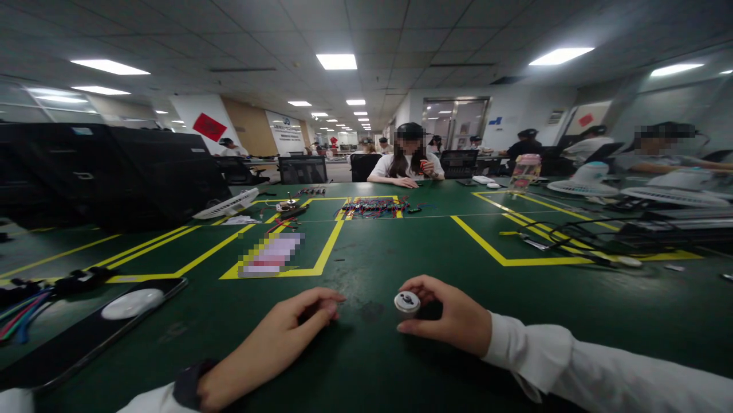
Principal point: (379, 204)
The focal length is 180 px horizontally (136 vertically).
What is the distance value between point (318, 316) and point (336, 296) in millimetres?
33

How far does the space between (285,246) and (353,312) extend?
0.25 meters

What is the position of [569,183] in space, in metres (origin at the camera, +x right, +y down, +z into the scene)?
(0.877, -0.131, 0.816)

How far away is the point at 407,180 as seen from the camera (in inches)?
38.70

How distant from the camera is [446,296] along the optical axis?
21.7 centimetres

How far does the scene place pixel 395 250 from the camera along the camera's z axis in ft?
1.36

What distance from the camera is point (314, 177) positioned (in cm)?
394.1

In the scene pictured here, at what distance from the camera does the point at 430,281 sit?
23.8cm

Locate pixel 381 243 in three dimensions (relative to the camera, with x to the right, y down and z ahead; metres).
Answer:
(0.005, 0.127, 0.444)

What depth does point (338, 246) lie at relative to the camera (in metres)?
0.44

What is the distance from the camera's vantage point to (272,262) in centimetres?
37.7

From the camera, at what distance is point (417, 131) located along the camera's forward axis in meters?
1.10

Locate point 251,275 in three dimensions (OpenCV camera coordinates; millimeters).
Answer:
(-249, 181, 343)

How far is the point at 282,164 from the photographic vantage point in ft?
6.12
